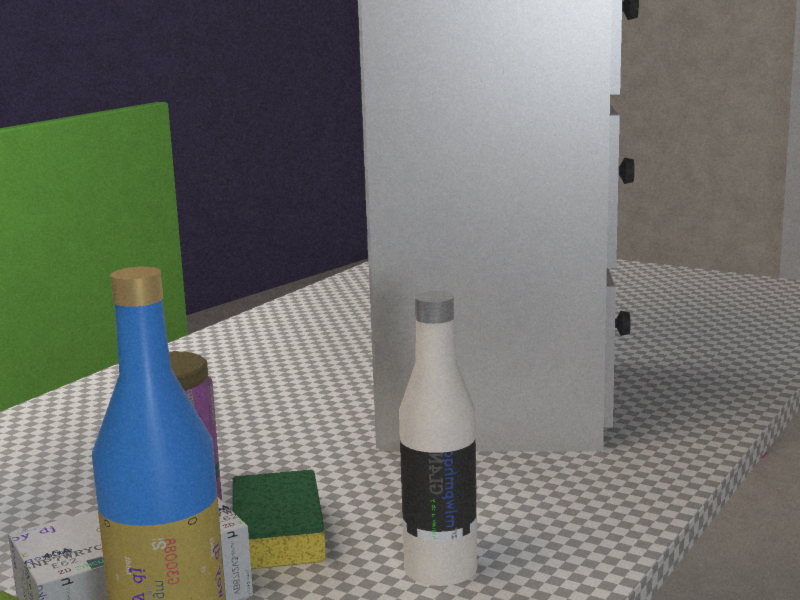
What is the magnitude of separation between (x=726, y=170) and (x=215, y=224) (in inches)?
79.38

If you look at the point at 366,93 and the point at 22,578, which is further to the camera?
the point at 366,93

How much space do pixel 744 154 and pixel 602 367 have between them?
3.28 metres

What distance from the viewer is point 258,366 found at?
1.45 m

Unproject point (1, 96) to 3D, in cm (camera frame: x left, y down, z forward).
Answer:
(134.7, -68.8, 394.7)

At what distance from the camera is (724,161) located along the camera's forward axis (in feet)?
13.94

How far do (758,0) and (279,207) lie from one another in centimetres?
211.9

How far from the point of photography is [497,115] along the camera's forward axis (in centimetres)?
108.1

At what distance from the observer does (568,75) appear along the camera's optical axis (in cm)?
106.6

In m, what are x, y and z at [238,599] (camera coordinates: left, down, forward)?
(0.127, 0.235, 0.917)

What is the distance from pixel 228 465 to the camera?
116.4 centimetres

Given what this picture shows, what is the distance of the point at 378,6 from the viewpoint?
1061 millimetres

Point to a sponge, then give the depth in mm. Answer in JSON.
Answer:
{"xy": [281, 517], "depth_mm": 978}

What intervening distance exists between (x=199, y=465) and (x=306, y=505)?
283mm

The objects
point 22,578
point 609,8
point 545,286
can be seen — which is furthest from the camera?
point 545,286

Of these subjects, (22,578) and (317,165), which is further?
(317,165)

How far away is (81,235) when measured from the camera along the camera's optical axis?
9.187ft

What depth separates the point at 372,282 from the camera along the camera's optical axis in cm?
113.5
